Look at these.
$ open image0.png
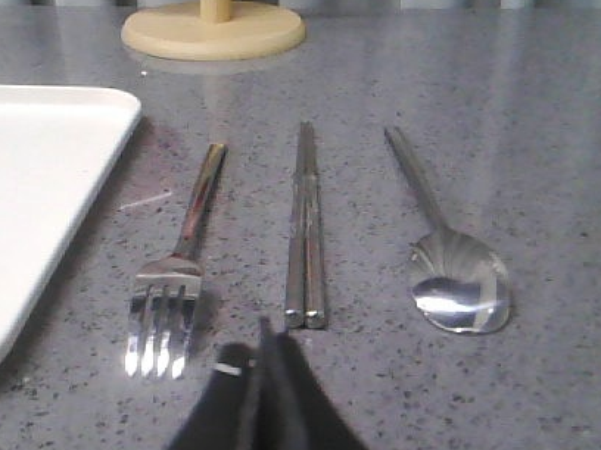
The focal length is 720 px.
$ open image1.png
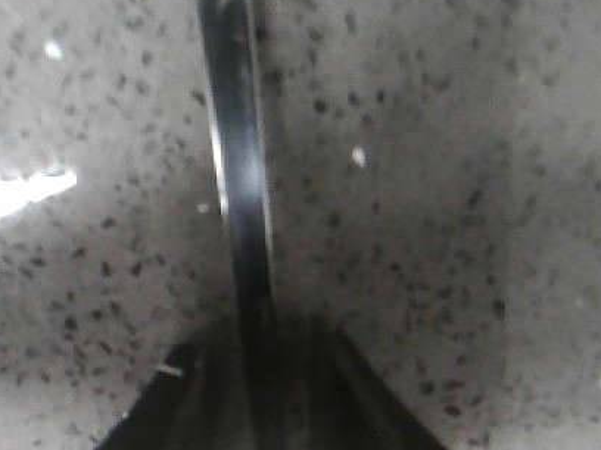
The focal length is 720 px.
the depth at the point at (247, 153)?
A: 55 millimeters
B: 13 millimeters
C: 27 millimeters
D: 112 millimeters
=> D
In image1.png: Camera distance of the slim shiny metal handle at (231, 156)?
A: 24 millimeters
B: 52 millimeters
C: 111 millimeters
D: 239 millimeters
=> C
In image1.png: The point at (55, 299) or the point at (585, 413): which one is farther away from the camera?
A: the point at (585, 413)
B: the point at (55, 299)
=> A
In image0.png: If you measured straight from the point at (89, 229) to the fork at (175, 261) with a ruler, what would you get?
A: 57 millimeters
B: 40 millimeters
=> A
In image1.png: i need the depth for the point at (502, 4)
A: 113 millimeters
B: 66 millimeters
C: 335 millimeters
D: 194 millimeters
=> A
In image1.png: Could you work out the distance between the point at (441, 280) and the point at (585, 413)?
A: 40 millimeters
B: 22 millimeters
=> A
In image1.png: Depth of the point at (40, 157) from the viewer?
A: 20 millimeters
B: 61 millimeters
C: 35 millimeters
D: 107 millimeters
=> D
